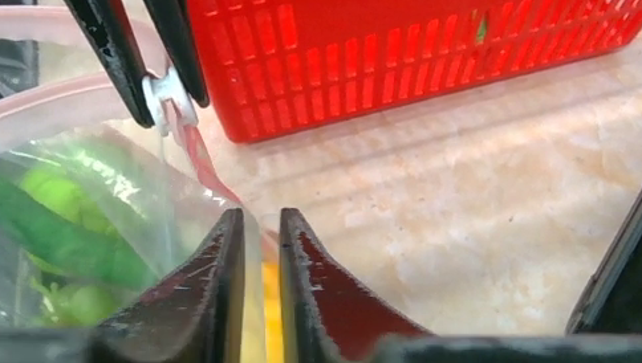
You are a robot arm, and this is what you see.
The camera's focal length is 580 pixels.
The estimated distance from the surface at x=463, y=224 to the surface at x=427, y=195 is 3.6 centimetres.
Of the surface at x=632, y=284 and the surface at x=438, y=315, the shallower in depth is the surface at x=632, y=284.
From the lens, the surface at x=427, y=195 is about 46.6 centimetres away.
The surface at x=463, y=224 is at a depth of 45.1 centimetres.
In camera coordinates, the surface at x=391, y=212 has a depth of 45.9 centimetres.
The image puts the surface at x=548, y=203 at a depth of 45.9 centimetres.
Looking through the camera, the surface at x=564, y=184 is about 46.7 centimetres away.
